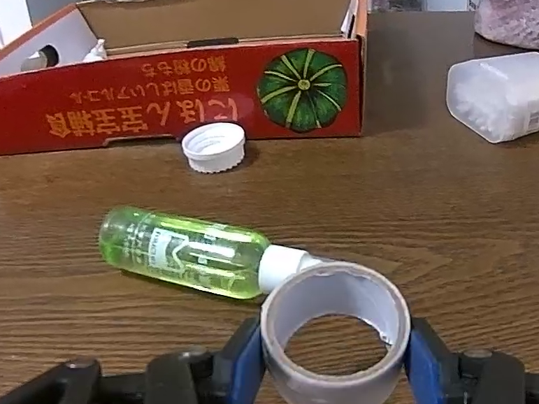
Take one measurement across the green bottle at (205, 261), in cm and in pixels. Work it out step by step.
True size ≈ 3.2 cm
Edges: (200, 289), (214, 223)
Apparent size = √((214 − 200)² + (289 − 223)²) = 67 px
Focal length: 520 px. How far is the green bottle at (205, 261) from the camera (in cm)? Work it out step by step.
Distance = focal length × true size ÷ apparent size = 520 × 3.2 ÷ 67 = 24.8 cm
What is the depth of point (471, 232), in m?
0.28
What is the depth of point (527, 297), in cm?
23.6
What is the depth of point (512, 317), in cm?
22.7
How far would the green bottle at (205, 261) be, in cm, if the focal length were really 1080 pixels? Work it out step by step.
Distance = focal length × true size ÷ apparent size = 1080 × 3.2 ÷ 67 = 51.6 cm
